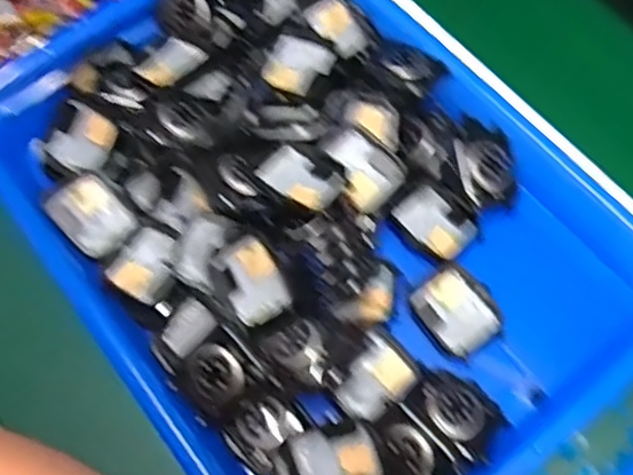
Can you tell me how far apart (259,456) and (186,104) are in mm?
192

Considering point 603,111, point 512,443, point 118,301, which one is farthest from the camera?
point 603,111

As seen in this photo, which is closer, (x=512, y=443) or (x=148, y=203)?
(x=512, y=443)

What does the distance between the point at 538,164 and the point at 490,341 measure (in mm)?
103

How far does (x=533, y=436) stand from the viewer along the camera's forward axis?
0.315 m

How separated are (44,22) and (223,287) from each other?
21.6 cm

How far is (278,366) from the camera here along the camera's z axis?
0.326 m

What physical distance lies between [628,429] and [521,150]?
0.155 metres

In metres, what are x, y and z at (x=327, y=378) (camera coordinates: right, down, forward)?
(0.005, 0.065, 0.325)

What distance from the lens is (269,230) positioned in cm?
36.2

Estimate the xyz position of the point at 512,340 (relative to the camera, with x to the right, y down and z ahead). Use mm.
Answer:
(100, 53, 354)

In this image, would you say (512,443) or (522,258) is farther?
(522,258)

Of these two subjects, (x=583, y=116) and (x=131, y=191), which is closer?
(x=131, y=191)

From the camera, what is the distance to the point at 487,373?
1.133ft

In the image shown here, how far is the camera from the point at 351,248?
1.105 feet

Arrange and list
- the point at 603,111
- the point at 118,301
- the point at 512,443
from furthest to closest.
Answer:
the point at 603,111
the point at 118,301
the point at 512,443

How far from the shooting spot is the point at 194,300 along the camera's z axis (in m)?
0.349

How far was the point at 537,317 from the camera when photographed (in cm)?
35.7

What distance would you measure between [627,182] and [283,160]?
2.462 feet

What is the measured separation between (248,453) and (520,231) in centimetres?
18.2

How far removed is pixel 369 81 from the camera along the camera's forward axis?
398mm

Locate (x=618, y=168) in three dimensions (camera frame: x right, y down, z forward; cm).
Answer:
(42.1, -9.6, 96.2)

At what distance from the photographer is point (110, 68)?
1.351 feet
